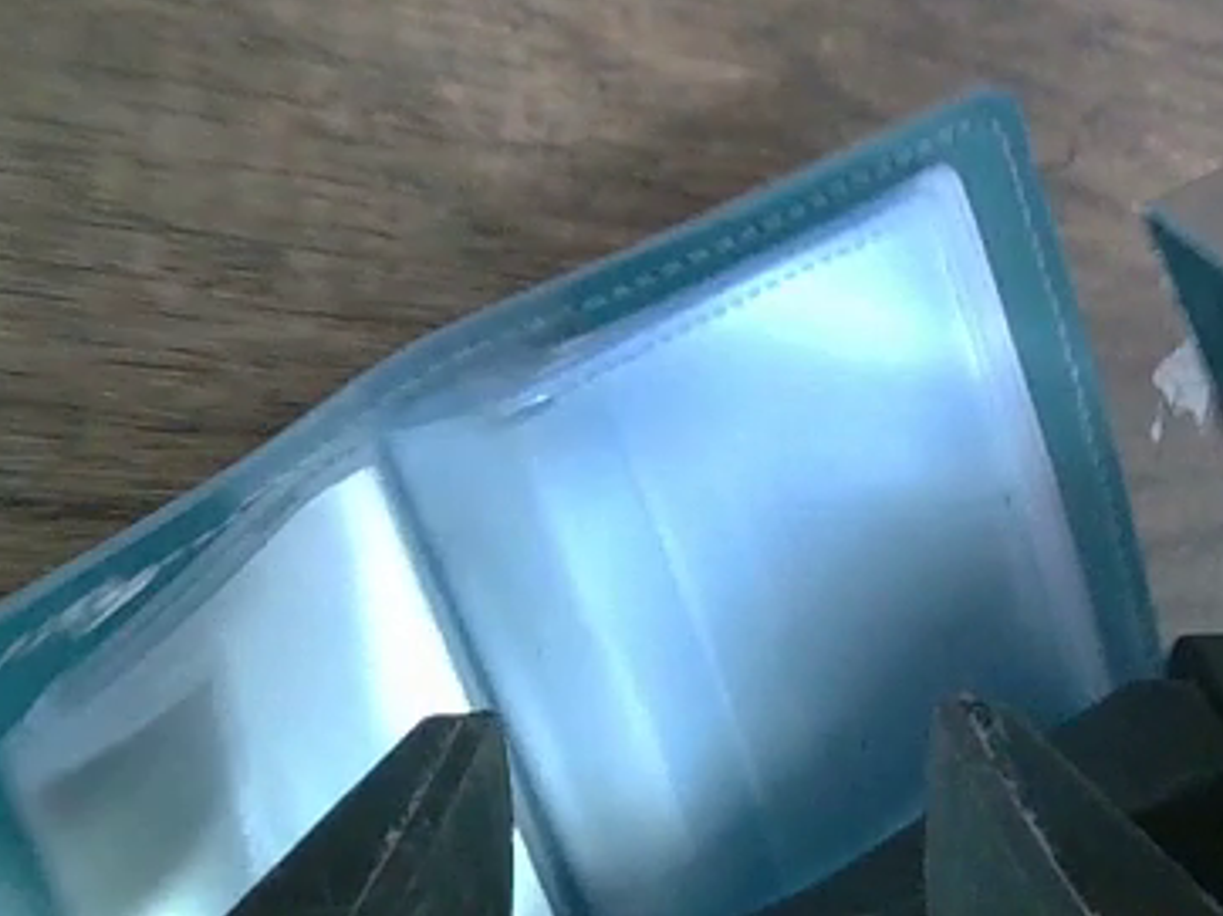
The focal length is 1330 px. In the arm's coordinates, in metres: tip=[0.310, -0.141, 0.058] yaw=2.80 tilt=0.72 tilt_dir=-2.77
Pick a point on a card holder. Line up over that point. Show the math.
Card holder: at (761, 481)
Spot straight below the gripper: (459, 653)
Offset right in the picture ≈ 0.034 m
Offset up in the picture ≈ 0.015 m
Picture right, in the arm's axes = (cos(yaw), sin(yaw)) = (cos(2.80), sin(2.80)) = (-0.942, 0.335)
Picture up, in the arm's axes = (-sin(yaw), cos(yaw)) = (-0.335, -0.942)
Move = offset right × picture right + offset up × picture up = 0.034 × (-0.942, 0.335) + 0.015 × (-0.335, -0.942) = (-0.037, -0.003) m
Target = tip + move = (0.310, -0.141) + (-0.037, -0.003) = (0.273, -0.144) m
Length of the move = √((-0.037)² + (-0.003)²) = 0.037 m
Lined up already (within 0.02 m)? 0.037 ≥ 0.02, so no
